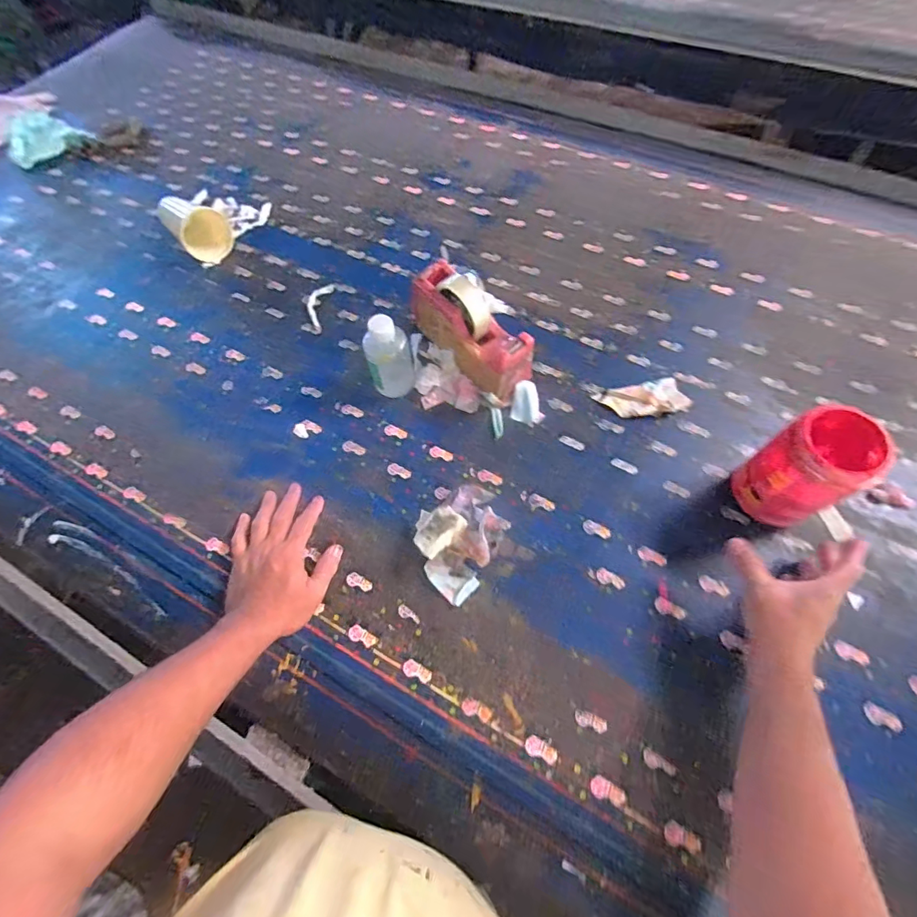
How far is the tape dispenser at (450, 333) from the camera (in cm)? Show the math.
Edge pixels: (416, 277), (530, 380)
Physical span ≈ 22.1 cm
Span in pixels = √((530 - 416)² + (380 - 277)²) = 154 px
Focal length ≈ 460 px
Depth = focal length · physical span / span in pixels = 460 · 22.1 / 154 = 66.0 cm
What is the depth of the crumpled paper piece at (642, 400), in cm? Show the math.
Edge pixels: (592, 399), (676, 381)
Physical span ≈ 12.5 cm
Span in pixels = √((676 - 592)² + (399 - 381)²) = 86 px
Depth = focal length · physical span / span in pixels = 460 · 12.5 / 86 = 66.9 cm
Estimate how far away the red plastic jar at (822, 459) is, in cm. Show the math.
Edge pixels: (734, 501), (882, 427)
Physical span ≈ 18.8 cm
Span in pixels = √((882 - 734)² + (501 - 427)²) = 165 px
Depth = focal length · physical span / span in pixels = 460 · 18.8 / 165 = 52.4 cm
